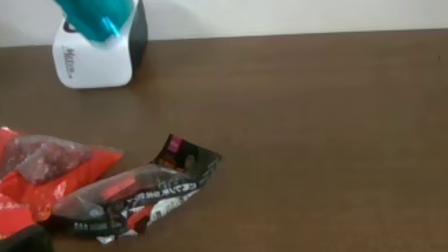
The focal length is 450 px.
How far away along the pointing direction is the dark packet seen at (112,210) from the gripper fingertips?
I'd say 17.5 cm.
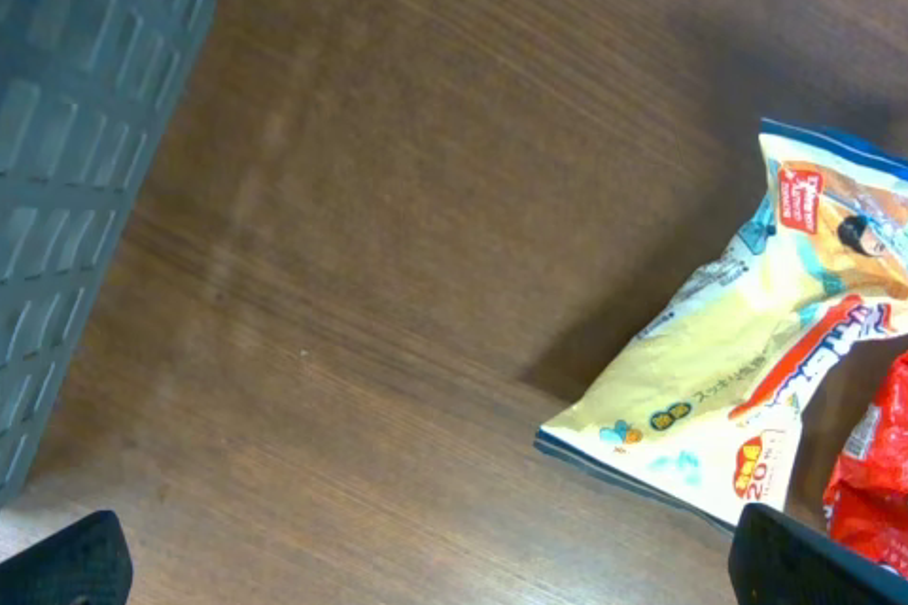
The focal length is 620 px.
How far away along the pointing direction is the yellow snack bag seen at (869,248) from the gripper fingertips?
I'd say 15.4 cm.
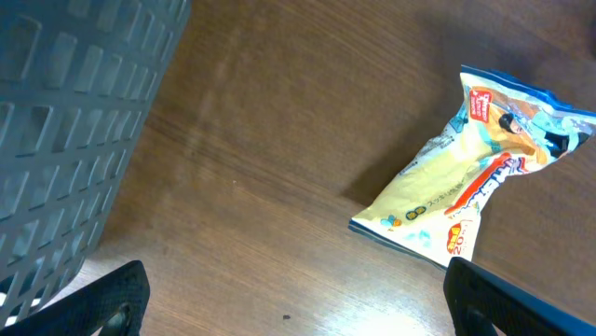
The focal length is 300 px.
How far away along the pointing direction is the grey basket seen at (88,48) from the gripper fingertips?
I'd say 9.9 cm.
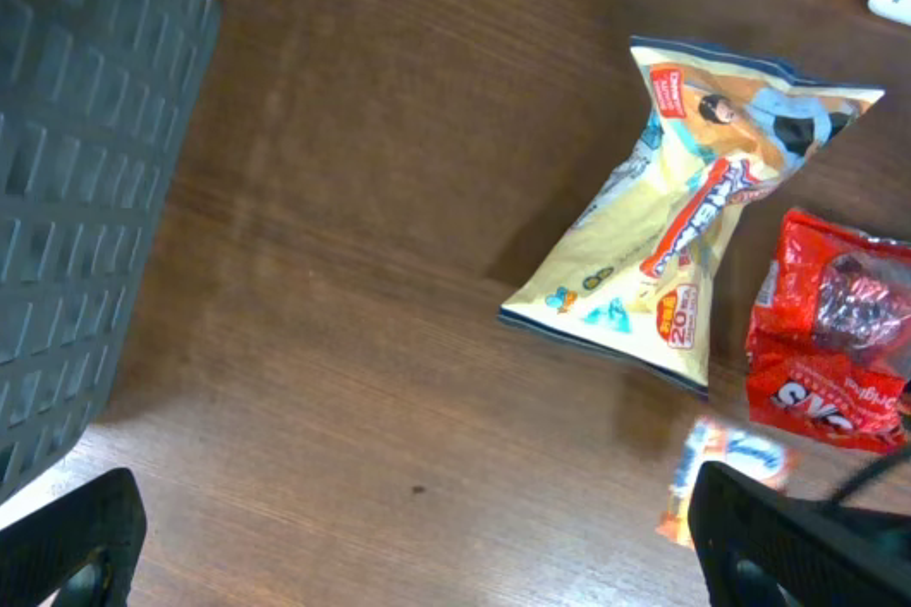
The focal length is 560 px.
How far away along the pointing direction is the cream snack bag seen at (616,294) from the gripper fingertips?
I'd say 21.4 cm.
